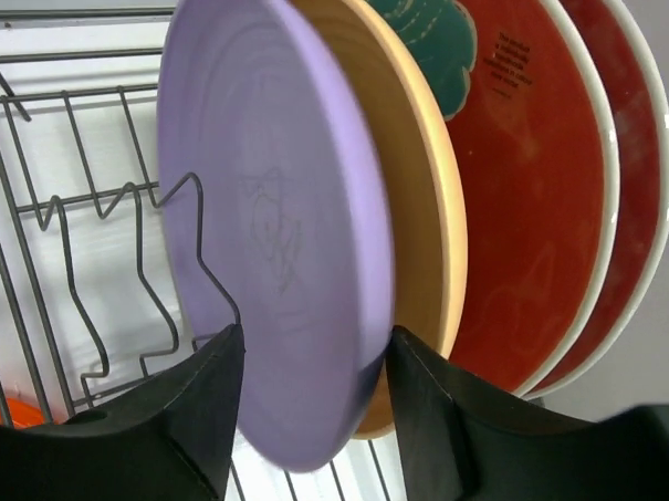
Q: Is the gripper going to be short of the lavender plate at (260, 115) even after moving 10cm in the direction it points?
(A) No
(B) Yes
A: A
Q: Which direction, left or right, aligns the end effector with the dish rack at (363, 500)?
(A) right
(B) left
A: A
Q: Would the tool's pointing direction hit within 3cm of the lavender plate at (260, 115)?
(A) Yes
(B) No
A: B
